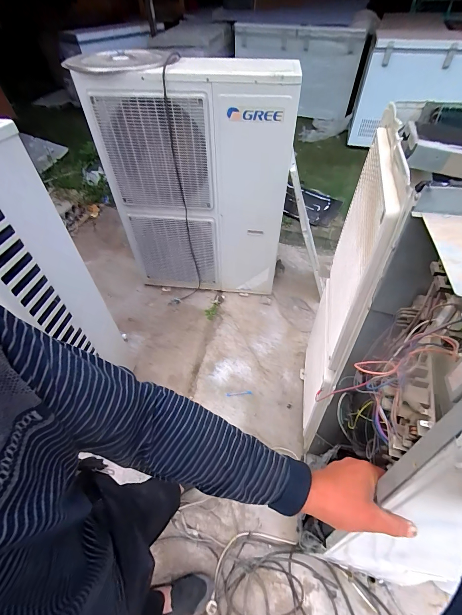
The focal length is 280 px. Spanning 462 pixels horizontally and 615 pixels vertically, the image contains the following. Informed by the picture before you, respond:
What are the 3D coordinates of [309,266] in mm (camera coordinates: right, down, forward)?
(643, -336, 2305)

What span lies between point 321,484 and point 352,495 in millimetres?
38

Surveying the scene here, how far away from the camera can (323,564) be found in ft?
3.567

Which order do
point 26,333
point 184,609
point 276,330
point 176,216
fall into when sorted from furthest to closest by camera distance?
point 276,330 > point 176,216 > point 184,609 > point 26,333

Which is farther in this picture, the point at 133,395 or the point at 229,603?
the point at 229,603

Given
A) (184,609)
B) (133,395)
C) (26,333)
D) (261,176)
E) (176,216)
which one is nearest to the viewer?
(26,333)

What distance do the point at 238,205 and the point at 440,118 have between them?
988 mm

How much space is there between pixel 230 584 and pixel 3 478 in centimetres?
128.5

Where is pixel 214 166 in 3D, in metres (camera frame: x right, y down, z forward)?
(-0.086, -0.753, 1.500)

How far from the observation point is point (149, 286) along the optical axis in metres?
2.249

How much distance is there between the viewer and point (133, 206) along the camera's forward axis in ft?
5.577

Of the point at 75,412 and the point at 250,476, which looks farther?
the point at 250,476

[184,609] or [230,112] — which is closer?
[184,609]

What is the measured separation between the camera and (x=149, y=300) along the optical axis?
212.8cm

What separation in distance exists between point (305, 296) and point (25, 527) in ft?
6.608

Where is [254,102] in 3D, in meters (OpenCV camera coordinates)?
(0.103, -0.905, 1.236)

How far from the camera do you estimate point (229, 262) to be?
188.7cm

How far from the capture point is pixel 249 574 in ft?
3.577

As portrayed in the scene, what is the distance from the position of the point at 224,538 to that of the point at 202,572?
0.438 ft

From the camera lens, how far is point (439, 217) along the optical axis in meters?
0.412

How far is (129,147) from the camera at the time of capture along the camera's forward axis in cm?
142.8

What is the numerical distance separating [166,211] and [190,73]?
66.2 cm

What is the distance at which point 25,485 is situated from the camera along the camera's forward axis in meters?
0.221
